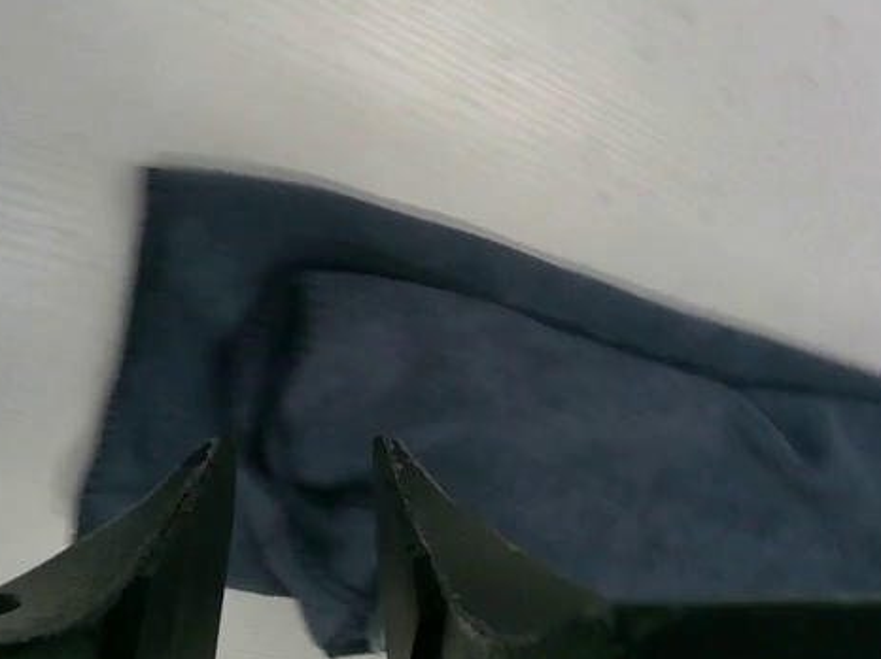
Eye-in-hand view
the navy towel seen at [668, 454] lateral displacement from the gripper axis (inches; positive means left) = -5.1
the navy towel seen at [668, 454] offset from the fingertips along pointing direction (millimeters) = 66
